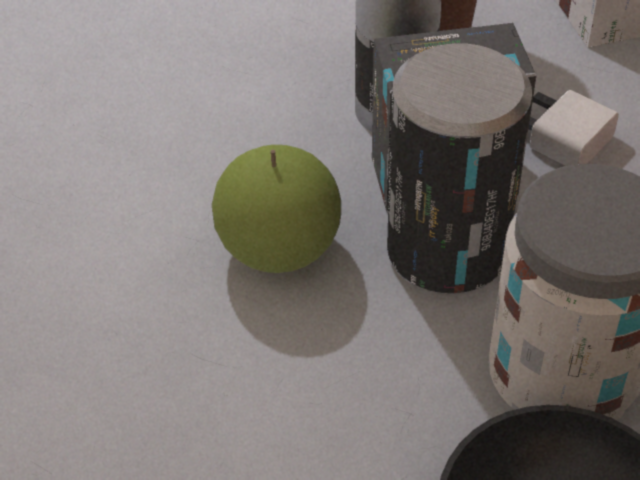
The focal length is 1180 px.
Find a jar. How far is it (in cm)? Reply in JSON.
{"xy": [571, 293], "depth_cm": 49.7}
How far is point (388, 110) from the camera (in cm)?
61.7
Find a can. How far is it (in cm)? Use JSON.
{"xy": [455, 165], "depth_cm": 55.4}
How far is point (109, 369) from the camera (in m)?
0.601
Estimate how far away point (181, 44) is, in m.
0.775
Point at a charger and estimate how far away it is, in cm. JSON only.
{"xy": [571, 128], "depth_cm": 68.4}
